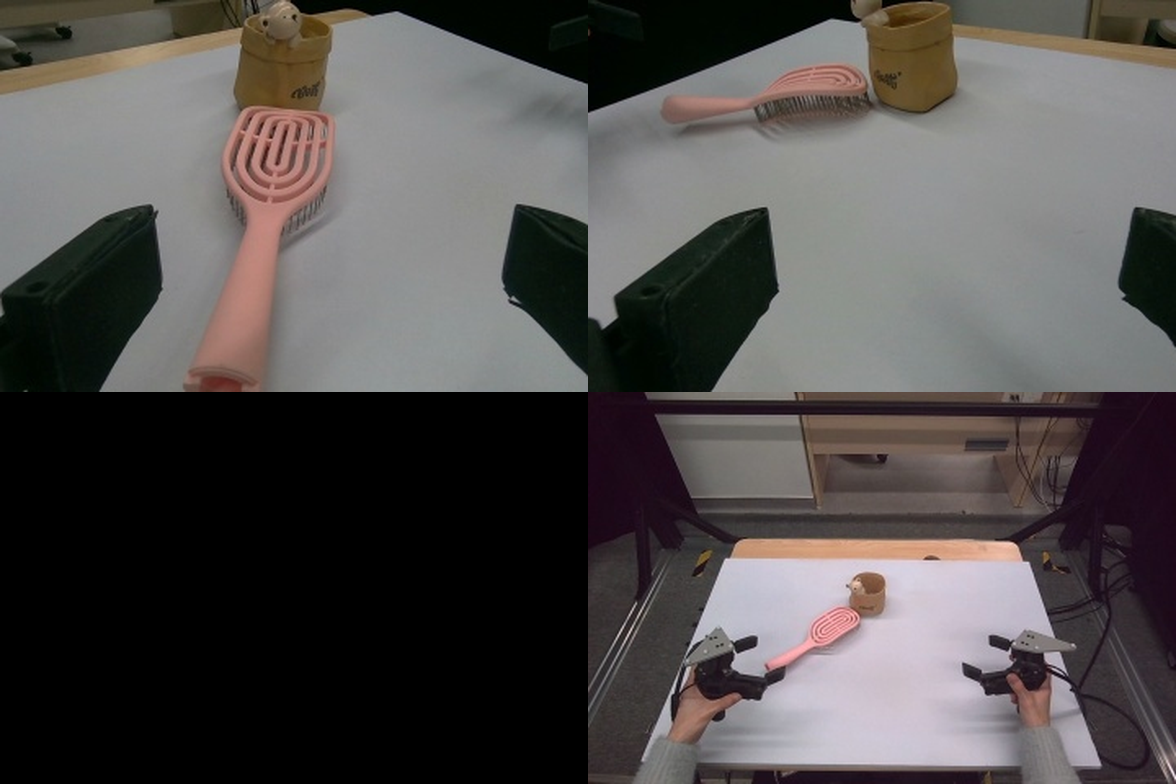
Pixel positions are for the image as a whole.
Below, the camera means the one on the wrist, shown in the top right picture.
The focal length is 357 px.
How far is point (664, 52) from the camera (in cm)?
98.7
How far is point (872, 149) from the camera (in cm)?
29.3
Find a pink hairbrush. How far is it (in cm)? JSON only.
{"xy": [782, 92], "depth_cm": 33.7}
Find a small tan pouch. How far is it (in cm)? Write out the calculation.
Position in the image: (910, 55)
Opposite edges: (869, 63), (952, 53)
Size in the image = sqrt((952 - 869)^2 + (63 - 53)^2) = 84 px
True size: about 7.5 cm
Depth = focal length * true size / size in the image = 357 * 7.5 / 84 = 31.9 cm
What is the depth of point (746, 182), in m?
0.288
